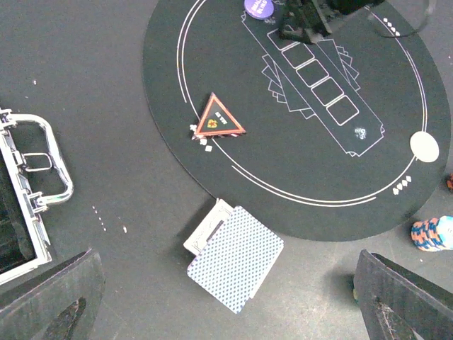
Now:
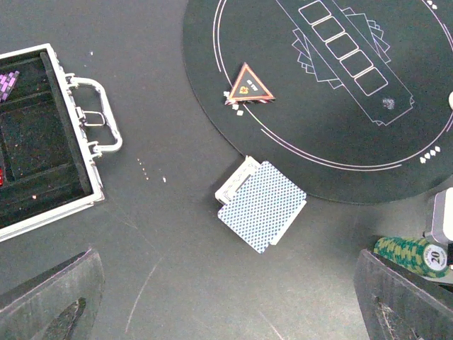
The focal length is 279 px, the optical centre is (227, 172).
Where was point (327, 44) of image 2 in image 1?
[297, 71]
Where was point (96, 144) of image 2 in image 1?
[40, 195]
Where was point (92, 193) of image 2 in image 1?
[35, 257]
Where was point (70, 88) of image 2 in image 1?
[5, 128]
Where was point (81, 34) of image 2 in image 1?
[21, 59]
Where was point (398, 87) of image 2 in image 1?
[368, 116]
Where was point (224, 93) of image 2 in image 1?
[191, 126]
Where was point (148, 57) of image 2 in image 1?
[103, 87]
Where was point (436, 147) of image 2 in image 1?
[407, 177]
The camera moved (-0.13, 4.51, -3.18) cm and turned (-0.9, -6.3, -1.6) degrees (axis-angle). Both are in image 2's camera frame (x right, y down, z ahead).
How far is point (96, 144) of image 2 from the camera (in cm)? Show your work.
Same point in image 1: (40, 195)
Lens distortion: small
Without the rotation = (40, 195) rotated by (0.9, 6.3, 1.6) degrees = (81, 185)
Shift in y = 185 - 144 = 41 px
Pixels from centre = 185 - 172 = 13 px
Depth = (focal length * move down - pixels from centre * move ahead) / shift = (279 * 4.51 - 13 * (-3.18)) / 41 = (1258.29 - (-41.34)) / 41 = 1299.63 / 41 = 31.7 cm
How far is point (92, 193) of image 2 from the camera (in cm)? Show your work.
Same point in image 1: (35, 257)
Lens distortion: small
Without the rotation = (35, 257) rotated by (0.9, 6.3, 1.6) degrees = (76, 242)
Shift in y = 242 - 193 = 49 px
Pixels from centre = 242 - 172 = 70 px
Depth = (focal length * move down - pixels from centre * move ahead) / shift = (279 * 4.51 - 70 * (-3.18)) / 49 = (1258.29 - (-222.6)) / 49 = 1480.89 / 49 = 30.2 cm
